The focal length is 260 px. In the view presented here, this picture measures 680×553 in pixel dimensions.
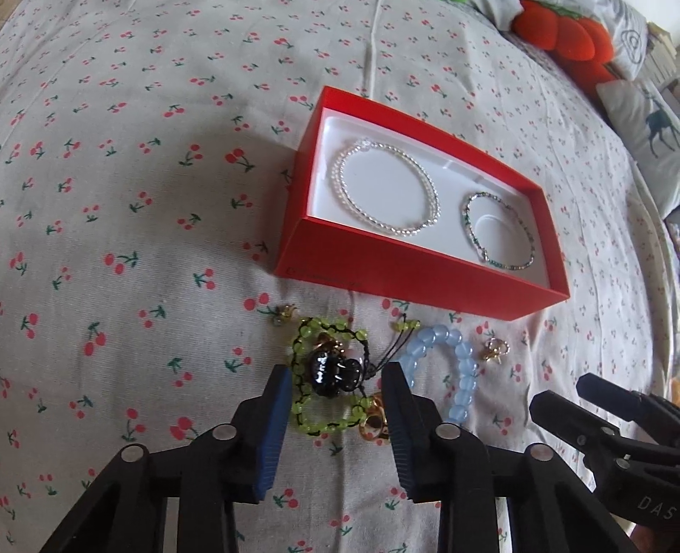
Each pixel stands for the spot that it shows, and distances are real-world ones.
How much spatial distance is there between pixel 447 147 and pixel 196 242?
16.0 centimetres

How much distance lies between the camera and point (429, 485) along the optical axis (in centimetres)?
6.1

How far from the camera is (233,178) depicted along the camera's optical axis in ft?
0.539

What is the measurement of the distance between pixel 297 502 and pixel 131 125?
241 mm

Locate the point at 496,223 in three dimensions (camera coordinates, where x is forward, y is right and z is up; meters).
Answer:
(0.189, 0.106, 0.043)

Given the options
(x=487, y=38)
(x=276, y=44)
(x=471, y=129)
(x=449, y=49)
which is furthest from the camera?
(x=487, y=38)

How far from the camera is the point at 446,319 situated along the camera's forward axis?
19.4 cm

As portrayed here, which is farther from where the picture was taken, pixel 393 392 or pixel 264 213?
pixel 264 213

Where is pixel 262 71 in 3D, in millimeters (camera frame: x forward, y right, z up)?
(198, -62, 170)

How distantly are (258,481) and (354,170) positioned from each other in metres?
0.146

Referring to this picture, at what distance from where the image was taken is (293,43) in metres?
0.217

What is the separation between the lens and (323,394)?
144 mm

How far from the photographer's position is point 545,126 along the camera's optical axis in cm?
34.7

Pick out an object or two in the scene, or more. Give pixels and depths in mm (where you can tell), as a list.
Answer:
- light blue bead bracelet (450, 370)
- small gold ring (495, 349)
- clear-bead bracelet (384, 191)
- small earring (282, 314): 156 mm
- black charm (335, 370): 146 mm
- red box (395, 277): 152 mm

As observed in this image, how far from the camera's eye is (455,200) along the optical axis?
18.0cm

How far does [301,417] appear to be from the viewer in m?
0.141

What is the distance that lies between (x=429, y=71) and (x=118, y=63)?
1.005ft

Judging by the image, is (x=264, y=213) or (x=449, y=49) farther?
(x=449, y=49)
